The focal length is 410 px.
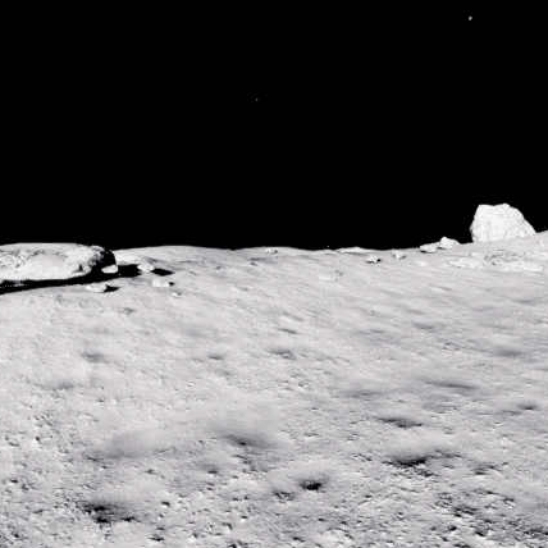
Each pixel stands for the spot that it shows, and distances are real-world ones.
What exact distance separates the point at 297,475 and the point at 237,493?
2.53 feet

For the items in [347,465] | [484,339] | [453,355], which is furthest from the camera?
[484,339]

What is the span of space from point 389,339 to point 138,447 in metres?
6.13

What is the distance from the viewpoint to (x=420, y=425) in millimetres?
5851

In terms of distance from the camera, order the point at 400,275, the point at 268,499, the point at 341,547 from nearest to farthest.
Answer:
the point at 341,547
the point at 268,499
the point at 400,275

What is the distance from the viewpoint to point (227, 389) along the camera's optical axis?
23.9ft

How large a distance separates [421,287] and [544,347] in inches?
196

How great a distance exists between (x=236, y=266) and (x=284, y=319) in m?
5.70

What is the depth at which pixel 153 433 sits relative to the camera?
6.09 metres

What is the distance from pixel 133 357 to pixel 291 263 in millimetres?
9292

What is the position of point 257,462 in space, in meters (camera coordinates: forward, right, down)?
(5.19, -0.21, 2.51)

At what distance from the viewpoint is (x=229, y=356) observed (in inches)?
334

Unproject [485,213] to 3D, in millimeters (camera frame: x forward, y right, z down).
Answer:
(24297, 12910, -3613)

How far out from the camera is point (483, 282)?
13716 millimetres

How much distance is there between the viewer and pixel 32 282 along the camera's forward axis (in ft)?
44.4

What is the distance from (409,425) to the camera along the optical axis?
19.3ft

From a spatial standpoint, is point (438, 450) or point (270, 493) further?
point (438, 450)

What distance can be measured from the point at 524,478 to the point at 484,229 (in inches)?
878

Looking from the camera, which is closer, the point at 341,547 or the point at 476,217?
the point at 341,547

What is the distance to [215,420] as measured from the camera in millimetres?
6387

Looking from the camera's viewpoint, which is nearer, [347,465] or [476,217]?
[347,465]

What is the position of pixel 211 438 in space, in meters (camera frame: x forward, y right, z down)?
(5.86, -0.90, 2.43)

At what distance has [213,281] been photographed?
13606mm
